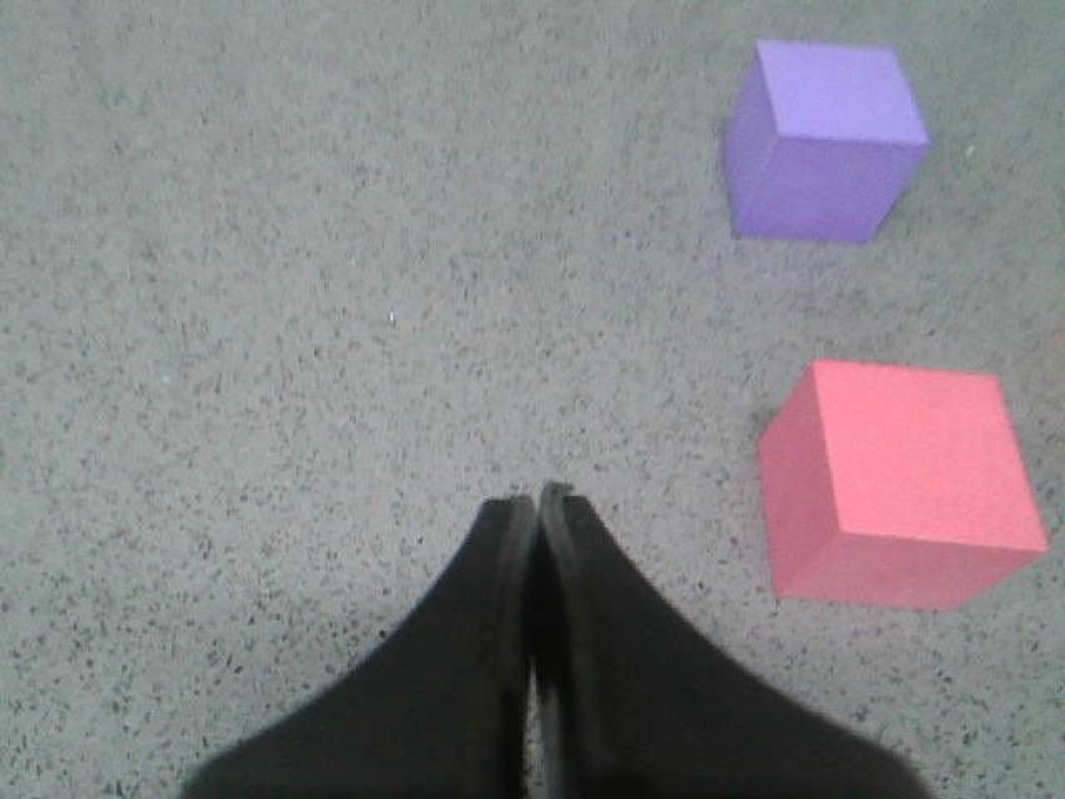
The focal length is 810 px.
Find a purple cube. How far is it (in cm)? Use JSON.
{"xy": [826, 140], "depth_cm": 32.1}
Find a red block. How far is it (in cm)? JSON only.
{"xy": [901, 503], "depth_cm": 23.3}
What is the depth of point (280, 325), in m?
0.322
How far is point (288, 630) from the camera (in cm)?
25.8
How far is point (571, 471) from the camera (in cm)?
29.5
